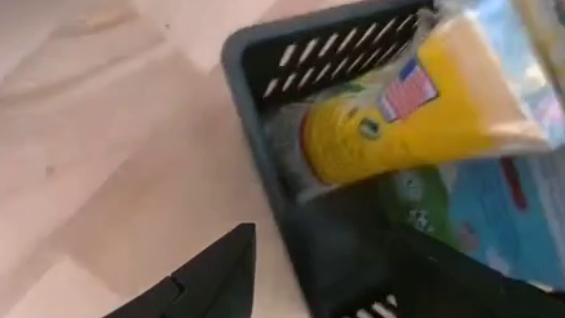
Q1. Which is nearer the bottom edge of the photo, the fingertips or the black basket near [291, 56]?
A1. the fingertips

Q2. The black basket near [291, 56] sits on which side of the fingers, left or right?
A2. left

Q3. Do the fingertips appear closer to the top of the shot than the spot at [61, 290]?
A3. yes

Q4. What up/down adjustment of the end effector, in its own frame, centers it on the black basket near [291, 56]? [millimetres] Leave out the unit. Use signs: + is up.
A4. 43

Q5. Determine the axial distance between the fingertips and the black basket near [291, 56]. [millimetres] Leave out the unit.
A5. 30

